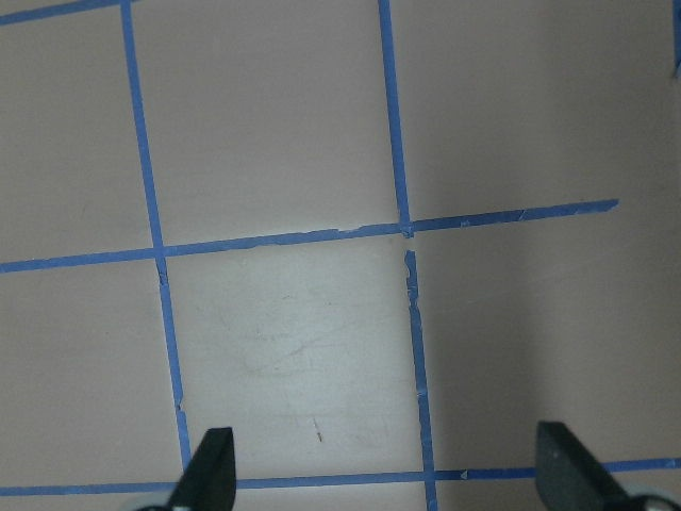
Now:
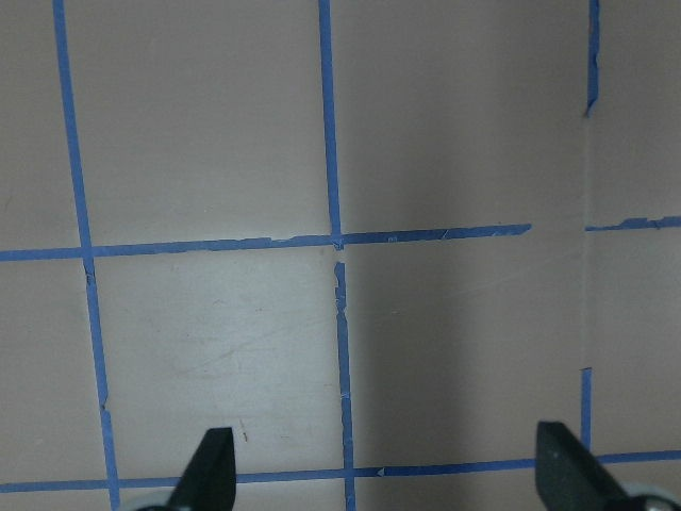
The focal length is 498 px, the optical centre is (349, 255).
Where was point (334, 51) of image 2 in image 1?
[395, 33]
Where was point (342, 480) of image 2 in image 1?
[422, 484]
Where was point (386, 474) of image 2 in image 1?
[470, 477]
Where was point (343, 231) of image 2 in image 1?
[411, 218]
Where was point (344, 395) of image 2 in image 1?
[420, 392]
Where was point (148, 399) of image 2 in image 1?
[221, 399]
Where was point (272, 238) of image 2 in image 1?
[340, 230]
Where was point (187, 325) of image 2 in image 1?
[257, 322]
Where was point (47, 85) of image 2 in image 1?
[118, 92]
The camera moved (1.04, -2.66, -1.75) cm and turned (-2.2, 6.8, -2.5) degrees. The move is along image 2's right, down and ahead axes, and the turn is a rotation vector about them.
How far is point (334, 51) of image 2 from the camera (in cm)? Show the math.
In image 1: (395, 33)
Lens distortion: small
Corrected for the turn = (395, 33) rotated by (2.2, -6.8, 2.5) degrees = (346, 12)
Parallax in y = 12 - 51 = -39 px
Pixels from centre = 12 - 255 = -243 px
Depth = (focal length * move down - pixels from centre * move ahead) / parallax = (498 * (-2.66) - (-243) * (-1.75)) / (-39) = (-1324.68 - 425.25) / (-39) = -1749.93 / (-39) = 44.9 cm
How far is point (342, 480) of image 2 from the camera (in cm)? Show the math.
In image 1: (422, 484)
Lens distortion: small
Corrected for the turn = (422, 484) rotated by (2.2, -6.8, 2.5) degrees = (352, 461)
Parallax in y = 461 - 480 = -19 px
Pixels from centre = 461 - 255 = 206 px
Depth = (focal length * move down - pixels from centre * move ahead) / parallax = (498 * (-2.66) - 206 * (-1.75)) / (-19) = (-1324.68 - (-360.5)) / (-19) = -964.18 / (-19) = 50.7 cm
